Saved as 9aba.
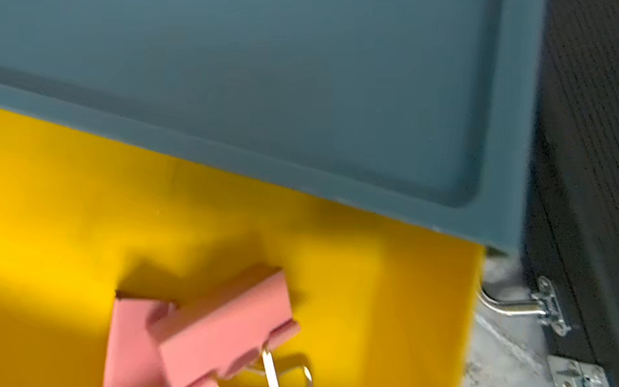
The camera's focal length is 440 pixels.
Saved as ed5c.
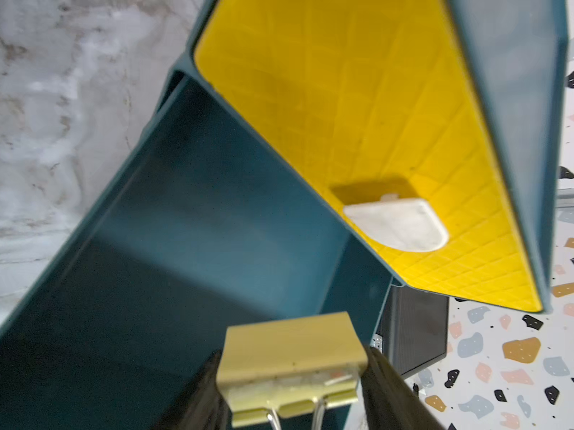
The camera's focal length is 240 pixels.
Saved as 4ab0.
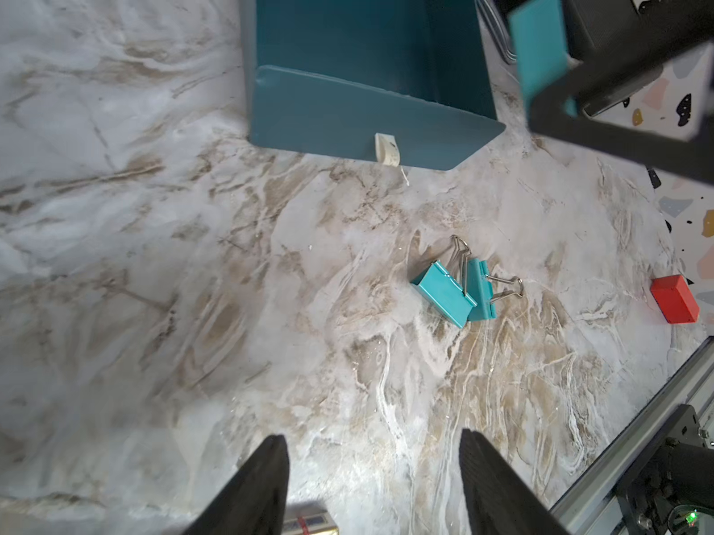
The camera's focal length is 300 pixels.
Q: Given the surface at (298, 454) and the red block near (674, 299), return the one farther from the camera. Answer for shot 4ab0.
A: the red block near (674, 299)
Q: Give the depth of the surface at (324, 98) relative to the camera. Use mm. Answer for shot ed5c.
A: ~70mm
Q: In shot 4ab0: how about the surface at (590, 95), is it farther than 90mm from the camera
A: yes
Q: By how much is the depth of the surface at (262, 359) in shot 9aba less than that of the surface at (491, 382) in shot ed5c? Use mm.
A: 277mm
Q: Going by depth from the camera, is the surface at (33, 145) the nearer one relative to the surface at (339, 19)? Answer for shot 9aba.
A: no
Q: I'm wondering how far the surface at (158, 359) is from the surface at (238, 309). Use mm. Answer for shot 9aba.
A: ~36mm
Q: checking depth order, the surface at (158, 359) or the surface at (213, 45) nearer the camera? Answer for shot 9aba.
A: the surface at (213, 45)
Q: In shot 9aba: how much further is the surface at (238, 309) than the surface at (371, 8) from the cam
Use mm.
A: ~20mm
